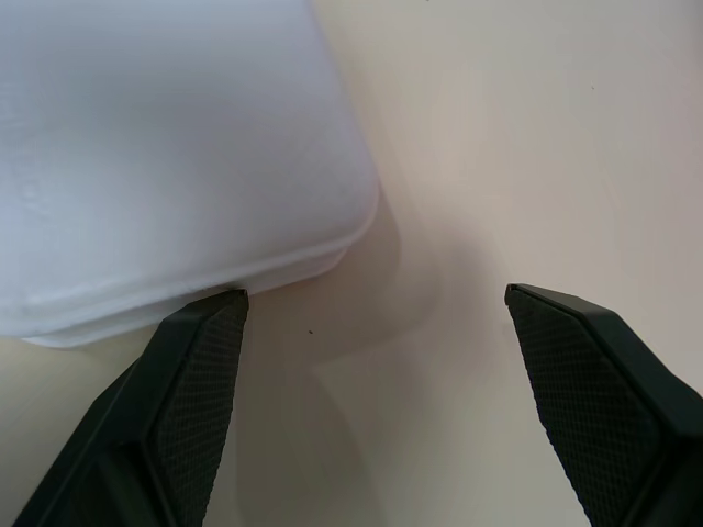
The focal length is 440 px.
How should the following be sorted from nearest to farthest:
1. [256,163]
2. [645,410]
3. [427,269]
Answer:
[645,410], [256,163], [427,269]

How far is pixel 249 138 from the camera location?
0.273 feet

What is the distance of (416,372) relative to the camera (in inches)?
4.22

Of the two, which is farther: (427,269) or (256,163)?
(427,269)

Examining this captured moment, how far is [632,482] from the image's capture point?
60 mm

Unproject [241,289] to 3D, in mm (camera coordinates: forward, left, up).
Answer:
(85, 20, -5)

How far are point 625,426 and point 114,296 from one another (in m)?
0.082

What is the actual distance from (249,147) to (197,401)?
4.7 centimetres

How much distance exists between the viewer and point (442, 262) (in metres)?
0.122

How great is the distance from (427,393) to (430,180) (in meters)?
0.061

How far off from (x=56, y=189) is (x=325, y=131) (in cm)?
5.1

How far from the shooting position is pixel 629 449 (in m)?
0.060

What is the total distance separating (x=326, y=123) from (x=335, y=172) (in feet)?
0.036

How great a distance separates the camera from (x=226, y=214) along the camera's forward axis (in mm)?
79

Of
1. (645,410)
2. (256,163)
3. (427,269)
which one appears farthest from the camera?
(427,269)

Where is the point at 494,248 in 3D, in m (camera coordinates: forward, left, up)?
(0.128, -0.044, 0.004)

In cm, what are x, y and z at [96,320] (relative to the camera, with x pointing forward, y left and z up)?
(7.8, 4.5, -1.0)

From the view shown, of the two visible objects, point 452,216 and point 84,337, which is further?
point 452,216

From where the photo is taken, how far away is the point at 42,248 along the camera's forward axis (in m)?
0.071

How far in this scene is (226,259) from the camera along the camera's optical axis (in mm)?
79

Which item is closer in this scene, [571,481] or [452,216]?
[571,481]

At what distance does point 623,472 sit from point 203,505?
0.211 ft

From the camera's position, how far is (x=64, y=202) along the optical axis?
7.4 centimetres
